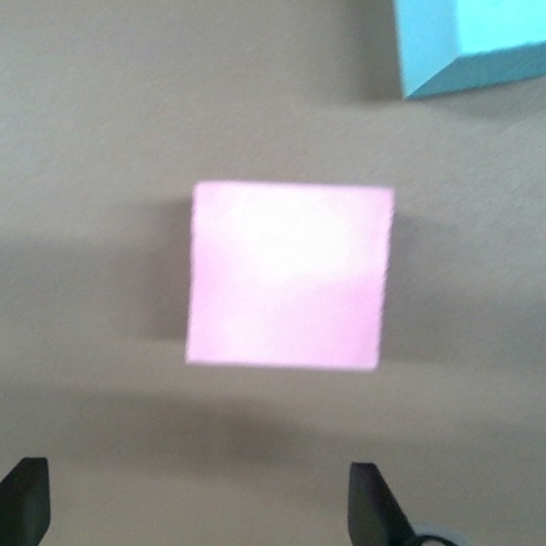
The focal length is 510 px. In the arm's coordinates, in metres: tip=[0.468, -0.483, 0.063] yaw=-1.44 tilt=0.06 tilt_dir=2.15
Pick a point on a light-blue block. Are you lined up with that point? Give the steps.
Light-blue block: at (471, 29)
Spot straight below the gripper: (217, 413)
Error right in the picture ~ 0.086 m
Error up in the picture ~ 0.142 m
Picture right, in the arm's axes = (cos(yaw), sin(yaw)) = (cos(-1.44), sin(-1.44)) = (0.130, -0.991)
Picture up, in the arm's axes = (-sin(yaw), cos(yaw)) = (0.991, 0.130)
Move = error right * picture right + error up * picture up = 0.086 * (0.130, -0.991) + 0.142 * (0.991, 0.130) = (0.152, -0.067) m
Goal = tip + move = (0.468, -0.483) + (0.152, -0.067) = (0.620, -0.550) m
Length of the move = sqrt(0.152**2 + (-0.067)**2) = 0.166 m
Lined up (within 0.02 m)? 0.166 >= 0.02, so no
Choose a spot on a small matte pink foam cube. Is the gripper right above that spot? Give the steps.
Small matte pink foam cube: at (290, 257)
Spot straight below the gripper: (217, 413)
Error right in the picture ~ 0.030 m
Error up in the picture ~ 0.074 m
Picture right, in the arm's axes = (cos(yaw), sin(yaw)) = (cos(-1.44), sin(-1.44)) = (0.130, -0.991)
Picture up, in the arm's axes = (-sin(yaw), cos(yaw)) = (0.991, 0.130)
Move = error right * picture right + error up * picture up = 0.030 * (0.130, -0.991) + 0.074 * (0.991, 0.130) = (0.077, -0.020) m
Goal = tip + move = (0.468, -0.483) + (0.077, -0.020) = (0.545, -0.503) m
Length of the move = sqrt(0.077**2 + (-0.020)**2) = 0.080 m
Lined up (within 0.02 m)? 0.080 >= 0.02, so no
